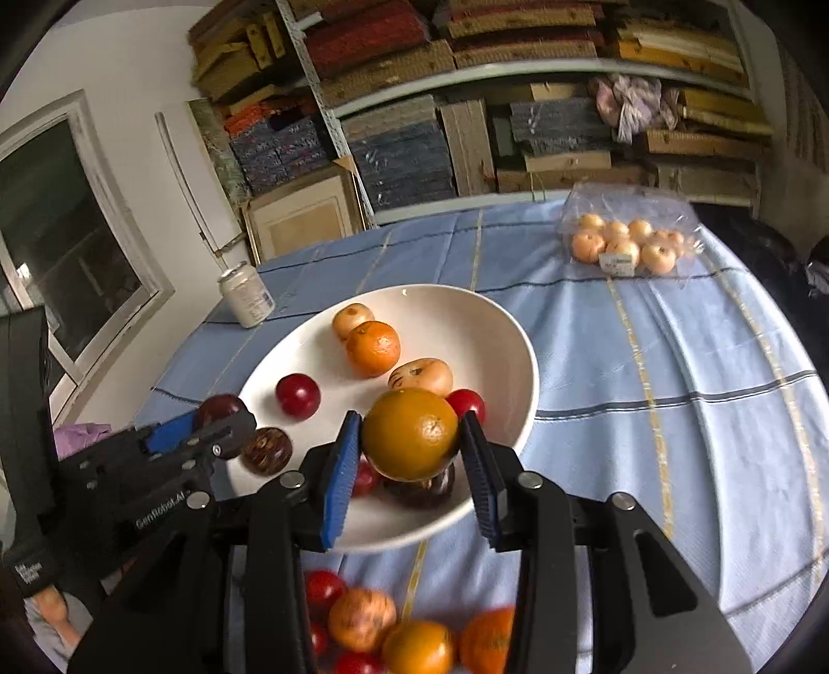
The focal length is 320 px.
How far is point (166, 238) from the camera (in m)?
1.035
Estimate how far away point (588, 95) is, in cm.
79.8
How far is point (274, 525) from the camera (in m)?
0.058
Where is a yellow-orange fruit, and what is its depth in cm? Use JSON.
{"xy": [410, 434], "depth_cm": 10.5}
